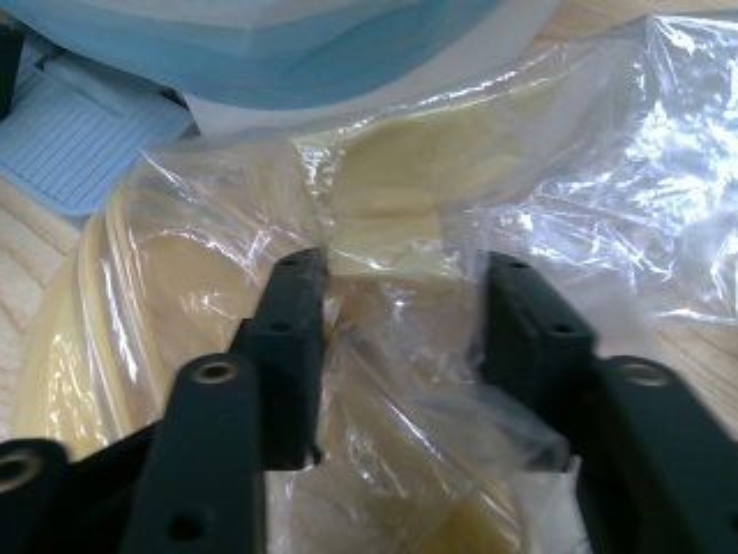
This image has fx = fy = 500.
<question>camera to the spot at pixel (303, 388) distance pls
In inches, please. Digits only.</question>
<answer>3</answer>
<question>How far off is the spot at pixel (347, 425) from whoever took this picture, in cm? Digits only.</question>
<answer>9</answer>
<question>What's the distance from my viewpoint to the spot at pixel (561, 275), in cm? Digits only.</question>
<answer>10</answer>
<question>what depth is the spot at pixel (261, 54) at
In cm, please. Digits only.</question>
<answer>8</answer>
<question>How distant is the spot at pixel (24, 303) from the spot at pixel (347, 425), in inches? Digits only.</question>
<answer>3</answer>
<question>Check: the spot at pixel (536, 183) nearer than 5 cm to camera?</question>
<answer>no</answer>
